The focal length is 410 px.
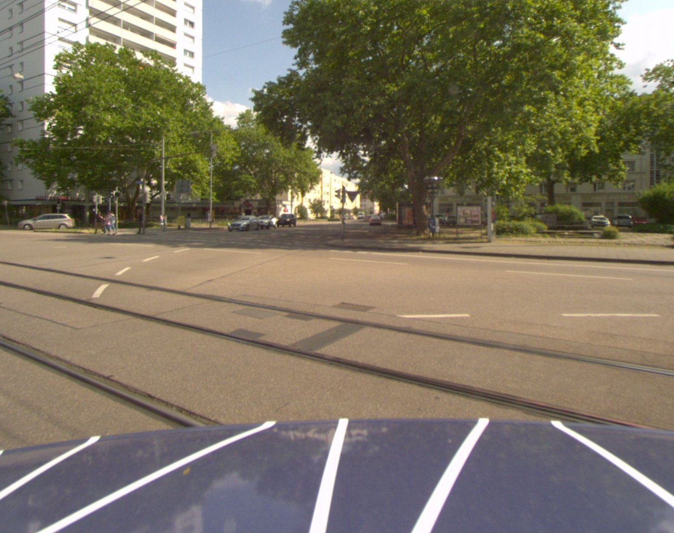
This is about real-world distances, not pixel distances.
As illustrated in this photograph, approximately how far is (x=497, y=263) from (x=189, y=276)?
11.3 metres

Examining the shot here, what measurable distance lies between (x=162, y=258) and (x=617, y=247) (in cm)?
2105

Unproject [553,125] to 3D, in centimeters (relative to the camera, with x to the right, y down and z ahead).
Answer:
(1203, -785, 2202)

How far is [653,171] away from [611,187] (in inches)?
223

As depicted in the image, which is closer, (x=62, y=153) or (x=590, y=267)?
(x=590, y=267)

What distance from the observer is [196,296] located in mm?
8514

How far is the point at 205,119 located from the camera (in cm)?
4723

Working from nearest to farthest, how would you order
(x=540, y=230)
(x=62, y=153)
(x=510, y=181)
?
(x=540, y=230) < (x=510, y=181) < (x=62, y=153)

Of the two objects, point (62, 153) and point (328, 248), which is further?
point (62, 153)

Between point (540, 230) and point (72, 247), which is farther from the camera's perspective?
point (540, 230)

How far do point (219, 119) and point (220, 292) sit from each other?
4381cm

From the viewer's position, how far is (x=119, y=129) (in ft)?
138

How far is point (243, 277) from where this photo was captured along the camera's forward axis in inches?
432

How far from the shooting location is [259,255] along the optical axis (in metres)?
16.7

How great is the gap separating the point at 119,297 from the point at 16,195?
66.4 metres

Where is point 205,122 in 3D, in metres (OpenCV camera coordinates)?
(-15.48, -16.96, 47.10)

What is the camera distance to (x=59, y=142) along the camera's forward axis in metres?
45.3

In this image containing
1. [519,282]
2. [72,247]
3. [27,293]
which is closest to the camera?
[27,293]

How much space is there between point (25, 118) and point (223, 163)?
27.1m

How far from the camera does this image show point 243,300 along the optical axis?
26.5ft

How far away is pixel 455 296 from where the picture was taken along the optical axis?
8.80m

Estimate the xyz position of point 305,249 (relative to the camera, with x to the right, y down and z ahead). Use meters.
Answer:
(-1.51, -0.89, 19.86)

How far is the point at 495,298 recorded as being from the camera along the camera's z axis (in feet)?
28.4
